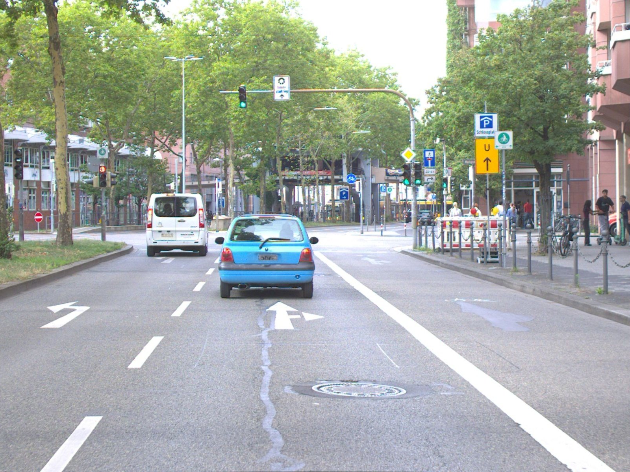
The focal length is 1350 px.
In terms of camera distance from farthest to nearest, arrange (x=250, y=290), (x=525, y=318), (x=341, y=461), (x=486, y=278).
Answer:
(x=486, y=278)
(x=250, y=290)
(x=525, y=318)
(x=341, y=461)

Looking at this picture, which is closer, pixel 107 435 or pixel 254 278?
pixel 107 435

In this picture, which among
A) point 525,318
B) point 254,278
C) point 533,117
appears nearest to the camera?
point 525,318

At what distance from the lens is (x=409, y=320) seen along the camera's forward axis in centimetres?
1767

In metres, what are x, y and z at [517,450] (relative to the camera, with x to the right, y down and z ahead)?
(1.28, 1.34, 8.52)

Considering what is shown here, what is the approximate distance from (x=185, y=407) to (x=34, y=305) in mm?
9899

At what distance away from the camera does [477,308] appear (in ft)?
65.0

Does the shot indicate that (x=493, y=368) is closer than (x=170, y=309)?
Yes

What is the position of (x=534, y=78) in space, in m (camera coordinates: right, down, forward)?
(5.96, -4.25, 36.61)

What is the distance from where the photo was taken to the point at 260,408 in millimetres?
10103

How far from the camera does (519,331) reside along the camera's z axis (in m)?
16.3

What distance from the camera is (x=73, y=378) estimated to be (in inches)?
462

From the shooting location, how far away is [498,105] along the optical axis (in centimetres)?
3816

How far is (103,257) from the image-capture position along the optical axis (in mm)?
34068

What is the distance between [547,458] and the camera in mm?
8117

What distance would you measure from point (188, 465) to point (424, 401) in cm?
302

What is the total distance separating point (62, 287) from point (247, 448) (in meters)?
15.6

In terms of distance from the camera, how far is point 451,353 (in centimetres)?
1379

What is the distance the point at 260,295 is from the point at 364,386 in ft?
35.6

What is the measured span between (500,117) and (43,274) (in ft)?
44.4

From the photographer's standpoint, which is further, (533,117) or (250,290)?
(533,117)

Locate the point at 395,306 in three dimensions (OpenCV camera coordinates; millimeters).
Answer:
(1167, 1017, 19476)

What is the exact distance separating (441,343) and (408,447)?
6169 mm
